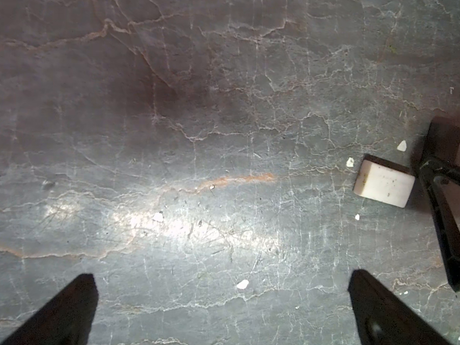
the white eraser seen at <382, 183> distance along gripper axis = 95 millimetres
the white eraser seen at <382, 183> offset from gripper (L/R) = right 120 millimetres
